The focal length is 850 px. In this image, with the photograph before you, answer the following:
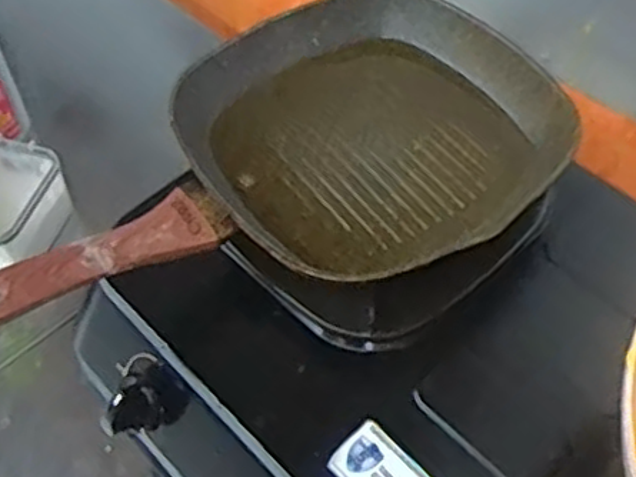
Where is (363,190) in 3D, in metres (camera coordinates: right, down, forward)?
(0.031, -0.033, 0.582)

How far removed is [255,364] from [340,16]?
0.283m

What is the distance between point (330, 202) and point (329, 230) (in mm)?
23

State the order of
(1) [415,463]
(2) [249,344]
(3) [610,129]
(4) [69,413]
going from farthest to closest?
(3) [610,129], (4) [69,413], (2) [249,344], (1) [415,463]

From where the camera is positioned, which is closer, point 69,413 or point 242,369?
point 242,369

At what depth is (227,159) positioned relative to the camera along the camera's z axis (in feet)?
1.930

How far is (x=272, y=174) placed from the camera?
0.586 m

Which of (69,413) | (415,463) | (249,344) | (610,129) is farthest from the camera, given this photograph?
(610,129)

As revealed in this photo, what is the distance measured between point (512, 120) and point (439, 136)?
0.178 feet

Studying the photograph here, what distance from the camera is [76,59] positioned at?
1014mm

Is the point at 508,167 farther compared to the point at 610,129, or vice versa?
the point at 610,129

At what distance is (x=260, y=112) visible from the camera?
617mm

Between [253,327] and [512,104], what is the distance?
0.808ft

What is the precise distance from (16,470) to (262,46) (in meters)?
0.369

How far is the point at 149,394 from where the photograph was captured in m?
0.564

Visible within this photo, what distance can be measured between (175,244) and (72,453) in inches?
8.30

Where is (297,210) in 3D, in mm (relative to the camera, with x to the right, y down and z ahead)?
(-14, -19, 570)

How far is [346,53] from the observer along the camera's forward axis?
661 mm

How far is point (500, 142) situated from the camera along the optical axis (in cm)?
60.6

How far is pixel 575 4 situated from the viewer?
0.791m

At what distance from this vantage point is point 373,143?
60.9 centimetres

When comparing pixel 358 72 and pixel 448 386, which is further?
pixel 358 72

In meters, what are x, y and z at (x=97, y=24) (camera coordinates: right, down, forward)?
(-0.270, -0.262, 1.023)
